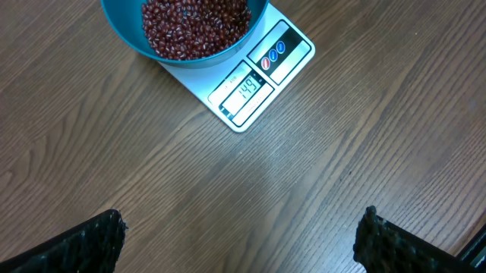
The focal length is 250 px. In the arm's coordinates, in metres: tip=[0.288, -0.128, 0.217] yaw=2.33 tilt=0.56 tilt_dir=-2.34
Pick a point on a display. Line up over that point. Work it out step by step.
Display: pixel (250, 86)
Spot straight below the gripper: (247, 181)
Gap right in the picture ≈ 0.003 m
Gap up in the picture ≈ 0.120 m
Picture right, in the arm's axes = (cos(yaw), sin(yaw)) = (cos(2.33), sin(2.33)) = (-0.688, 0.725)
Picture up, in the arm's axes = (-sin(yaw), cos(yaw)) = (-0.725, -0.688)
Move = gap right × picture right + gap up × picture up = 0.003 × (-0.688, 0.725) + 0.120 × (-0.725, -0.688) = (-0.089, -0.080) m
Target = tip + move = (0.288, -0.128) + (-0.089, -0.080) = (0.199, -0.208) m
Length of the move = √((-0.089)² + (-0.080)²) = 0.120 m
Lined up to begin with (within 0.02 m)? 0.120 ≥ 0.02, so no
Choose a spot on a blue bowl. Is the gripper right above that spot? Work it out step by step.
Blue bowl: pixel (129, 32)
Spot straight below the gripper: (247, 181)
Gap right in the picture ≈ -0.124 m
Gap up in the picture ≈ 0.156 m
Picture right, in the arm's axes = (cos(yaw), sin(yaw)) = (cos(2.33), sin(2.33)) = (-0.688, 0.725)
Picture up, in the arm's axes = (-sin(yaw), cos(yaw)) = (-0.725, -0.688)
Move = gap right × picture right + gap up × picture up = -0.124 × (-0.688, 0.725) + 0.156 × (-0.725, -0.688) = (-0.028, -0.197) m
Target = tip + move = (0.288, -0.128) + (-0.028, -0.197) = (0.260, -0.325) m
Length of the move = √((-0.028)² + (-0.197)²) = 0.199 m
Lined up (within 0.02 m)? 0.199 ≥ 0.02, so no
